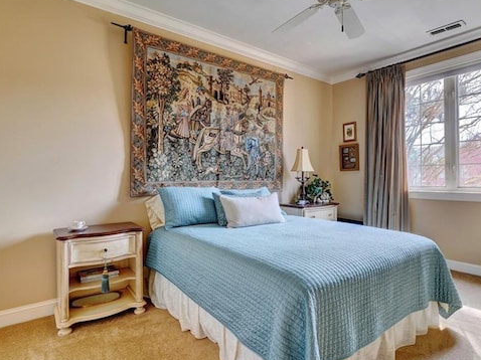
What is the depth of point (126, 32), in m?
2.66
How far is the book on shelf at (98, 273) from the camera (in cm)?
232.5
